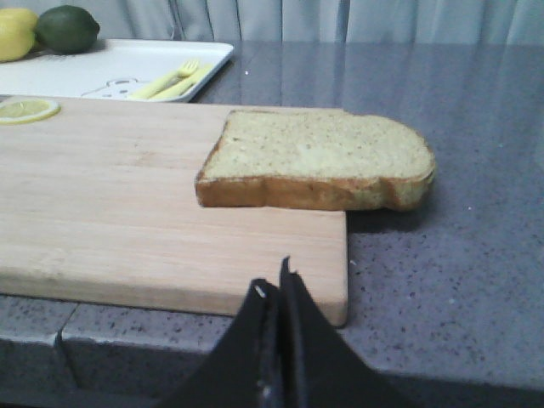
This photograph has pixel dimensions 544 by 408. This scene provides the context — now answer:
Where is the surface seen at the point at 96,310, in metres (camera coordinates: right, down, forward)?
(-0.082, 0.055, 0.201)

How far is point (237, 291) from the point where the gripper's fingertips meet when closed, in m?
0.077

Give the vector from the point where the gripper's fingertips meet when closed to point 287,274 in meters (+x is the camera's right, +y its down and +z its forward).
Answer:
(0.004, -0.002, 0.041)

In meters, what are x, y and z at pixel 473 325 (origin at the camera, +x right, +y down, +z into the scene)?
(0.092, 0.060, 0.191)

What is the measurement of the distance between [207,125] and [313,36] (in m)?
0.432

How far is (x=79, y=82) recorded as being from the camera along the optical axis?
510mm

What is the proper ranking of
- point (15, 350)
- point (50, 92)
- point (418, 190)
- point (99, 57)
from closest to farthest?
point (15, 350) < point (418, 190) < point (50, 92) < point (99, 57)

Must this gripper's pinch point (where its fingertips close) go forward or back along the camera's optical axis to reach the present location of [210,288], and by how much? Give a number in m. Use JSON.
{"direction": "forward", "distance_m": 0.075}

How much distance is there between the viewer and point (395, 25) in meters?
0.680

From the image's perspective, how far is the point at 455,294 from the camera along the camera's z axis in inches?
8.18

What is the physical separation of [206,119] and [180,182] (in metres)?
0.108

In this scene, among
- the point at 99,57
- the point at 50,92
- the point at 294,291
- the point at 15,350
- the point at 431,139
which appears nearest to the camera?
the point at 294,291

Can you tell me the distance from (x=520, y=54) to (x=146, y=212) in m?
0.623

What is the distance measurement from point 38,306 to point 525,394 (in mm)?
218

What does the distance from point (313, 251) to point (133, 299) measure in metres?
0.090

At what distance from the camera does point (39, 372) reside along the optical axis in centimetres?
19.8

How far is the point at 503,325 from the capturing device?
0.625 ft

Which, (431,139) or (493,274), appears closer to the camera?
(493,274)

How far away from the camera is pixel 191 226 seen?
232 mm

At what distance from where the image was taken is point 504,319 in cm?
19.4

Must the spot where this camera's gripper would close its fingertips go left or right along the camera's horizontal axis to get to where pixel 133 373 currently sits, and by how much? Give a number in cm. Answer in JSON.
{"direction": "left", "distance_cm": 6.5}

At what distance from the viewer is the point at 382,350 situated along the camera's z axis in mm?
180

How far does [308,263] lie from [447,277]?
0.244ft

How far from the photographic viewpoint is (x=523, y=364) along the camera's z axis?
0.174 metres

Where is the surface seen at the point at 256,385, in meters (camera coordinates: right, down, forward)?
(-0.002, 0.030, 0.067)

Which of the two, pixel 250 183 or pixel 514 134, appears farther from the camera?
pixel 514 134
